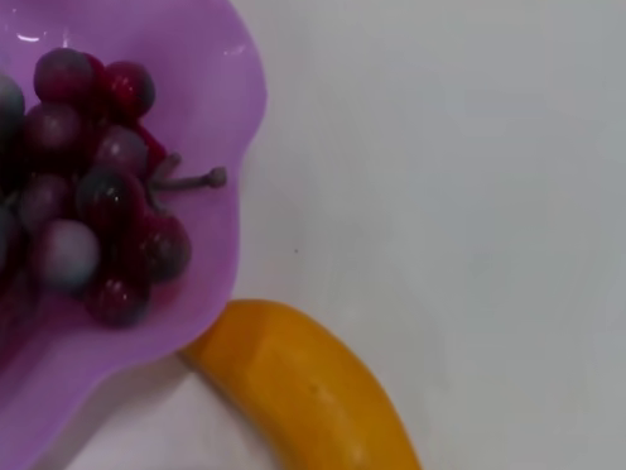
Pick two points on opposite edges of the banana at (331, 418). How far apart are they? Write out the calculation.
Real size ≈ 3.6 cm
Opposite edges: (278, 456), (379, 385)
Size in pixels = √((379 − 278)² + (456 − 385)²) = 123 px
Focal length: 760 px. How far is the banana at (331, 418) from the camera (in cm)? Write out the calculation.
Distance from the camera = focal length × real size / size in pixels = 760 × 3.6 / 123 = 22.2 cm
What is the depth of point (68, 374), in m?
0.20
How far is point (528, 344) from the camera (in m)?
0.27
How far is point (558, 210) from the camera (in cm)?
29.1
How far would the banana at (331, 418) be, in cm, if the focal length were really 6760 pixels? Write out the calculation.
Distance from the camera = focal length × real size / size in pixels = 6760 × 3.6 / 123 = 197.9 cm
